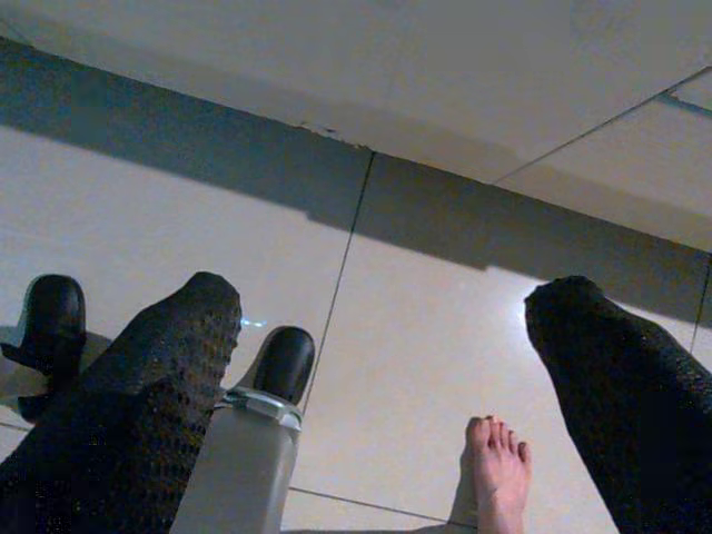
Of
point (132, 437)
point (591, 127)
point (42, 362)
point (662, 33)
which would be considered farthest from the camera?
point (42, 362)

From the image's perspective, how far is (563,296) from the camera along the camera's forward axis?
90mm

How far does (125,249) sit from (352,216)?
12.29 inches

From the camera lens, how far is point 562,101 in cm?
35.9

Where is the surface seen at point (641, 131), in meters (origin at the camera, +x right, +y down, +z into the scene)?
(0.242, -0.110, 0.373)

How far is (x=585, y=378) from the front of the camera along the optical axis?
0.259 feet

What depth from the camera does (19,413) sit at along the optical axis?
56.7cm

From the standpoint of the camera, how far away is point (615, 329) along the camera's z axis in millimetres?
75

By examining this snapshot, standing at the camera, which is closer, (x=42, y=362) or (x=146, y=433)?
(x=146, y=433)

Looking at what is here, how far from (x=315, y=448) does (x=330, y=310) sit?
19.3 cm

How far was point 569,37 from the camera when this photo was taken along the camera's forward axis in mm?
282

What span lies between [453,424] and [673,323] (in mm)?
379

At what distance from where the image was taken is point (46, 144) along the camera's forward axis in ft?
1.95

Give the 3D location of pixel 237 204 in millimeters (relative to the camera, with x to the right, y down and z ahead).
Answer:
(-163, -80, 622)

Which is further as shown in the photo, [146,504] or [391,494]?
[391,494]

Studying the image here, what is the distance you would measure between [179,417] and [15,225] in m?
0.67

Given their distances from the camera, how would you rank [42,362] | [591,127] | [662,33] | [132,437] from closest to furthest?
1. [132,437]
2. [662,33]
3. [591,127]
4. [42,362]

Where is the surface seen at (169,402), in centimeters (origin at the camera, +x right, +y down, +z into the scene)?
(-2.8, 2.1, 6.8)

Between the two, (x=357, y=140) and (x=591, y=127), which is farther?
(x=357, y=140)

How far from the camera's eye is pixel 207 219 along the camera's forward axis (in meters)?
0.62

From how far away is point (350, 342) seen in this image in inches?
24.85

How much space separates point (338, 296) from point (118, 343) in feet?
1.84

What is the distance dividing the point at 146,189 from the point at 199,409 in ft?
1.98
